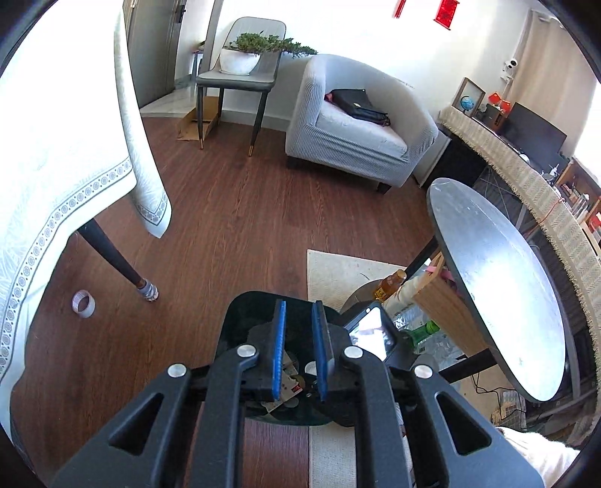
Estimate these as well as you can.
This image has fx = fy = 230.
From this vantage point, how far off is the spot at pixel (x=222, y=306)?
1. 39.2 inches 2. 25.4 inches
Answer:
2
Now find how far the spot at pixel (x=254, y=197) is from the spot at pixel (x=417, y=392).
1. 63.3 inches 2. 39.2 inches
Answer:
2
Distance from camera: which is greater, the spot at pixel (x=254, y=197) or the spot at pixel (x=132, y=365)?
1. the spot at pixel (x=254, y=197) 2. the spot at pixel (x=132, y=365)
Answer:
1
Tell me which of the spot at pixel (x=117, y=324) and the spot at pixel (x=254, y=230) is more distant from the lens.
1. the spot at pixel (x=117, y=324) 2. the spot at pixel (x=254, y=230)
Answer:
2
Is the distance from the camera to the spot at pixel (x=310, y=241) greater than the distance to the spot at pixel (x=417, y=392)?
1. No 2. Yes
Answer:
2
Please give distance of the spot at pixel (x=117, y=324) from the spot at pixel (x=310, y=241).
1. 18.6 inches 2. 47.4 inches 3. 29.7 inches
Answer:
3
